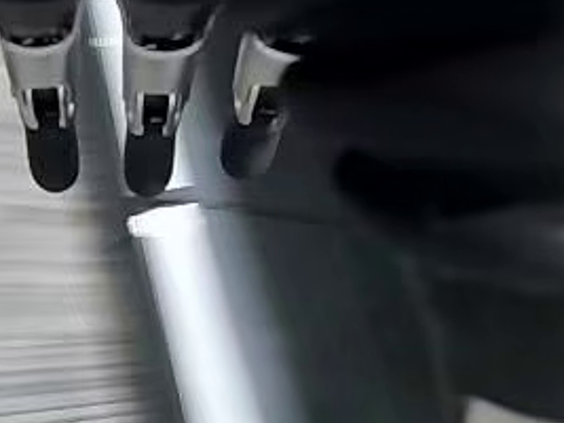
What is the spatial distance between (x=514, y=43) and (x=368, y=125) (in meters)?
0.013

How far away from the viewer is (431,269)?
2.55 inches

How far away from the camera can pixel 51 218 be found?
70.4 cm

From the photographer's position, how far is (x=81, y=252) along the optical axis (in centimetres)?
71.5

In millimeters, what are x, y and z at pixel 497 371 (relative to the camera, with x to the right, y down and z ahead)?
(22, 17, 73)

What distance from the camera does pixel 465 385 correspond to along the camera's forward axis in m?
0.077

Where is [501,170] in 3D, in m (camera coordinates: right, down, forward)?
(0.017, -0.003, 0.058)

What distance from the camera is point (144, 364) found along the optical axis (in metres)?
0.713

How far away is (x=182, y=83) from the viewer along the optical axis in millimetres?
155

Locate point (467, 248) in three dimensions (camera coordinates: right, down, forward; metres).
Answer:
(0.016, 0.004, 0.062)

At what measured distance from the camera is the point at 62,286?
679 millimetres

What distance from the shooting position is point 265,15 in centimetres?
6.7

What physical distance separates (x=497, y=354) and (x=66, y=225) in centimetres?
69.5

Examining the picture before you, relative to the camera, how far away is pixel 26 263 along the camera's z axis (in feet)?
2.159
